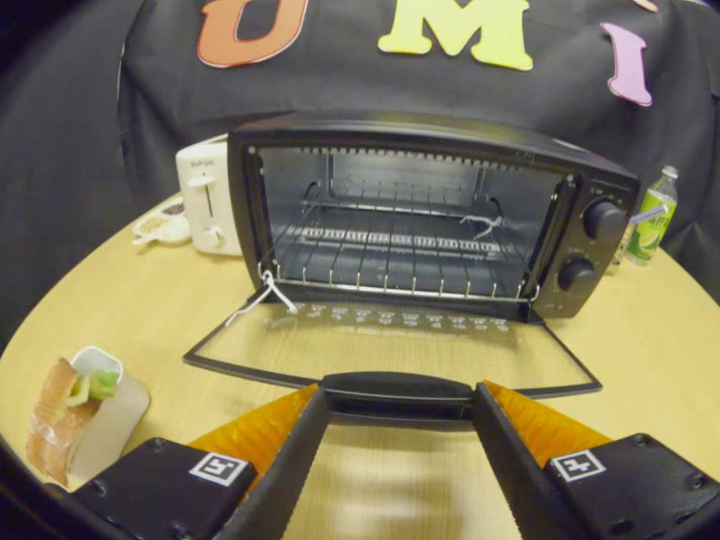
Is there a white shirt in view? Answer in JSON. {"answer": false}
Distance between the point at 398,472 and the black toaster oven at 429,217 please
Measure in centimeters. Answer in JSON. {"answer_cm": 38.4}
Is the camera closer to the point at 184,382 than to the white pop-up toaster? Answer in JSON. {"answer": true}
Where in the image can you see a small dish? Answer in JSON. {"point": [160, 228]}
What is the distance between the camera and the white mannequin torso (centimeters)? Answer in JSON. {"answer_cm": null}
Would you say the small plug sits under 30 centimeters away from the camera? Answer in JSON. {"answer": null}
